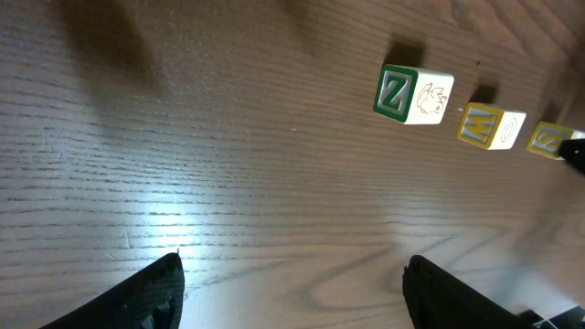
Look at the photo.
- pixel (304, 250) distance to camera: 219mm
- pixel (438, 81) depth estimate: 167mm
- distance between pixel (481, 240) and pixel (438, 81): 261mm
- farther of pixel (451, 285) and pixel (62, 254): pixel (62, 254)
- estimated depth of pixel (481, 240): 343mm
- camera depth of pixel (9, 174): 123mm
